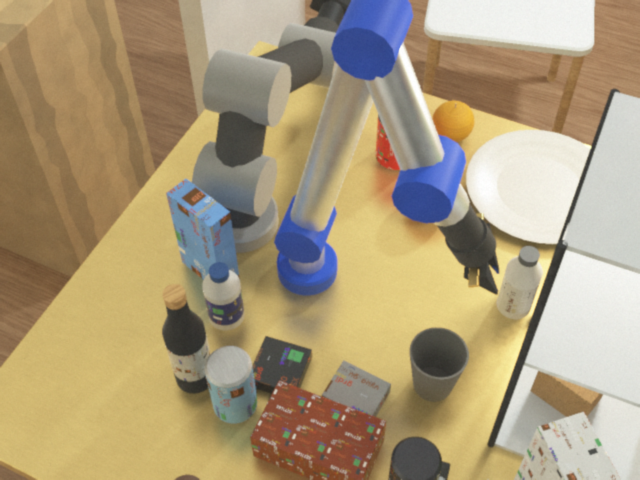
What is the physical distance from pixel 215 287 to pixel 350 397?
0.260m

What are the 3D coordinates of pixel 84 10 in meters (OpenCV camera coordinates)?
(-0.519, -0.506, 1.911)

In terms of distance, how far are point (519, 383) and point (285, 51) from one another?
0.655 metres

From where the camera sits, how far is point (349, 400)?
1.276 m

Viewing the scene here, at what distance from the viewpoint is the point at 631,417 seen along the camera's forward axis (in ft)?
4.193

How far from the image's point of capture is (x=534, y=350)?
107.4cm

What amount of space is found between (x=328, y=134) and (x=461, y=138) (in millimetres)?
526

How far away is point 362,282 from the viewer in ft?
4.712

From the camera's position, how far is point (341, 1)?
5.470 ft

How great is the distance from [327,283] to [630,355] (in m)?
0.510

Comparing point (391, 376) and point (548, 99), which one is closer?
point (391, 376)

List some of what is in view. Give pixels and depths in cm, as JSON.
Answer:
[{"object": "cup", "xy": [437, 361], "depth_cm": 132.4}, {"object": "plate", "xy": [527, 182], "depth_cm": 155.9}]

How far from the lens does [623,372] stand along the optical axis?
3.459ft

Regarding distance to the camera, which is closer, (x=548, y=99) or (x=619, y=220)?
(x=619, y=220)

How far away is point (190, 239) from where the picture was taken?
1.367 m

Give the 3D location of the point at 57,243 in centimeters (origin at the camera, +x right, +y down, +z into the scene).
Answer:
(-67.8, 0.9, 223.9)

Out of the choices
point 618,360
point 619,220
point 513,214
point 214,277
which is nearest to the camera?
point 619,220

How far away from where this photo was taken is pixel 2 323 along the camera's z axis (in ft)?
7.477
